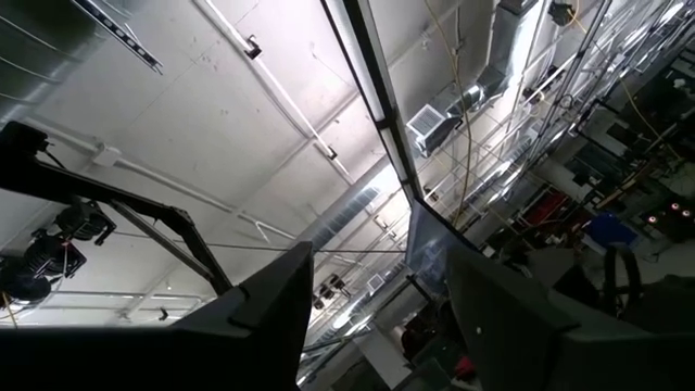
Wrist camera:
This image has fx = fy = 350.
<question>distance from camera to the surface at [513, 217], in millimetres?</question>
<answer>It's roughly 5257 millimetres from the lens.</answer>
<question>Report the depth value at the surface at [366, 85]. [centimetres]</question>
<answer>Estimated at 207.0 centimetres.</answer>
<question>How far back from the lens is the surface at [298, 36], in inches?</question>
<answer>About 99.5 inches.</answer>
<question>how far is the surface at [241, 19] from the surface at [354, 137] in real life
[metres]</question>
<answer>The distance is about 1.860 metres.</answer>
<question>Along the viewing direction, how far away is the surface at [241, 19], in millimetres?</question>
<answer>2178 millimetres from the camera.</answer>
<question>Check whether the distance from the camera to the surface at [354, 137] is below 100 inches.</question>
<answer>No</answer>
